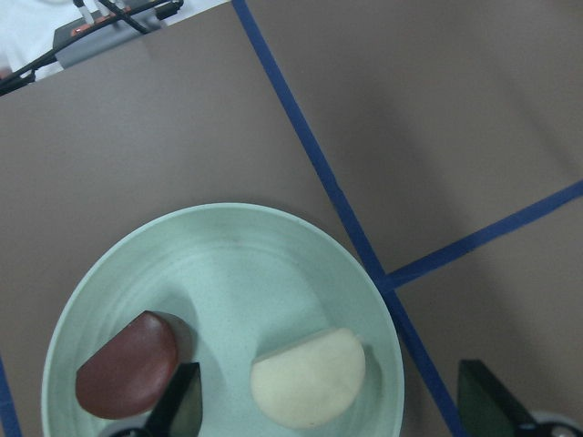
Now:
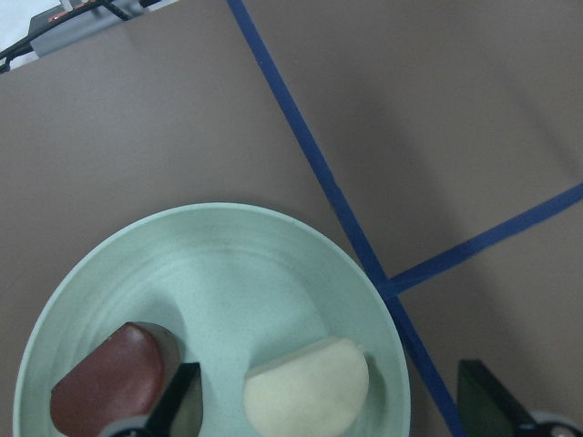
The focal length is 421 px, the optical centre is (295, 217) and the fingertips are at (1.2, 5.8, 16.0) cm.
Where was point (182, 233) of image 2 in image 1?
[195, 231]
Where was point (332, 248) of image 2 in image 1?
[333, 246]
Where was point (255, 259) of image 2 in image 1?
[263, 255]
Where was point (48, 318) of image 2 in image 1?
[73, 307]
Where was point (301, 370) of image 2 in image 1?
[303, 356]
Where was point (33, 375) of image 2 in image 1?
[59, 359]
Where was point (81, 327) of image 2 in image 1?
[103, 316]
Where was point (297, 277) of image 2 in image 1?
[301, 272]
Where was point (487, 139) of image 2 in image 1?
[487, 141]
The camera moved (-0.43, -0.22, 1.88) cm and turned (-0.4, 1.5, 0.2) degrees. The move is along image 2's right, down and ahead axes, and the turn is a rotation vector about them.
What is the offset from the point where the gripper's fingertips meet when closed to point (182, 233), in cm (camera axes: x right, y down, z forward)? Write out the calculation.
Match in image 1: (195, 231)
Lens distortion: small
Without the rotation = (195, 231) rotated by (0.4, -1.5, -0.2) degrees = (183, 229)
Shift in y = 229 − 233 = -4 px, too small to triangulate
Estimated depth ≈ 24.1 cm
Right of the camera = (x − centre x) × depth / focal length = (182 − 295) × 24.1 / 421 = -6.5 cm
Down from the camera = (y − centre y) × depth / focal length = (233 − 217) × 24.1 / 421 = 0.9 cm
From the fingertips = (right, down, depth) − fingertips = (-6.5, 0.9, 24.1) − (1.2, 5.8, 16.0) = (-7.7, -4.9, 8.1) cm
Would closing now pinch that exact spot? no
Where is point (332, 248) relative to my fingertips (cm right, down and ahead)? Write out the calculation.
Match in image 1: (333, 246)
Lens distortion: small
Without the rotation = (333, 246) rotated by (0.4, -1.5, -0.2) degrees = (322, 243)
Shift in x = 322 − 332 = -10 px
Pixels from centre = 322 − 295 = 27 px
Depth = (focal length × move right − pixels from centre × move ahead) / shift = (421 × (-0.43) − 27 × 1.88) / (-10) = (-181.03 − 50.76) / (-10) = -231.79 / (-10) = 23.2 cm
Right of the camera = (x − centre x) × depth / focal length = (332 − 295) × 23.2 / 421 = 2.0 cm
Down from the camera = (y − centre y) × depth / focal length = (248 − 217) × 23.2 / 421 = 1.7 cm
From the fingertips = (right, down, depth) − fingertips = (2.0, 1.7, 23.2) − (1.2, 5.8, 16.0) = (0.8, -4.1, 7.2) cm
Would closing now pinch that exact spot? no
